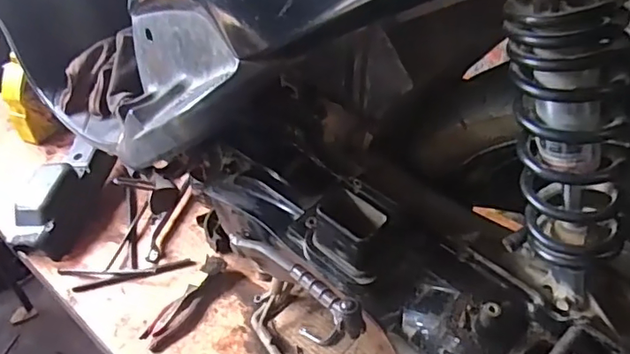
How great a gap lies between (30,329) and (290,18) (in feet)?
5.443

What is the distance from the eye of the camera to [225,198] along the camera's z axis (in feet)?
1.866

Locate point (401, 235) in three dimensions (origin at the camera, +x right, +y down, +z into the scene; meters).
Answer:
(0.077, 0.052, 0.486)

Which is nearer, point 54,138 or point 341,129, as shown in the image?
point 341,129

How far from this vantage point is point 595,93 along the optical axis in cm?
31.5

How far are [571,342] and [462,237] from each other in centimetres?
11.4

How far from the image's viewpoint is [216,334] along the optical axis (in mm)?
806

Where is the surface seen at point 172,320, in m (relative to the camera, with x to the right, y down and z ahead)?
(-0.214, 0.217, 0.812)

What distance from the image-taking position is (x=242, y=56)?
1.358ft

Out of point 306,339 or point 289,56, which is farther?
point 306,339

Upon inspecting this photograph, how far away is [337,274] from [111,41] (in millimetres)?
617

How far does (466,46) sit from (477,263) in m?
0.182

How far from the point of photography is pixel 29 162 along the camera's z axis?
116.1 centimetres

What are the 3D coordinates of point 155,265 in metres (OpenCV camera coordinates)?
(-0.268, 0.149, 0.908)

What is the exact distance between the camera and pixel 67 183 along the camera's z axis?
973 mm

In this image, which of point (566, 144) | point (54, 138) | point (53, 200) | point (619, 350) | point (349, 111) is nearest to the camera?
point (566, 144)

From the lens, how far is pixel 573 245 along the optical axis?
0.384m

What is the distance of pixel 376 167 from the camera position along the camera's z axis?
52.4 cm

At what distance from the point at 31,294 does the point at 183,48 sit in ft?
5.042

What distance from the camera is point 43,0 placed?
2.912 ft

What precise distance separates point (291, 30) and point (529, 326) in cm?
29.0

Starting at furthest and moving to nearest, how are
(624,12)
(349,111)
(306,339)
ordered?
(306,339)
(349,111)
(624,12)

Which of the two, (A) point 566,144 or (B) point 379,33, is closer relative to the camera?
(A) point 566,144
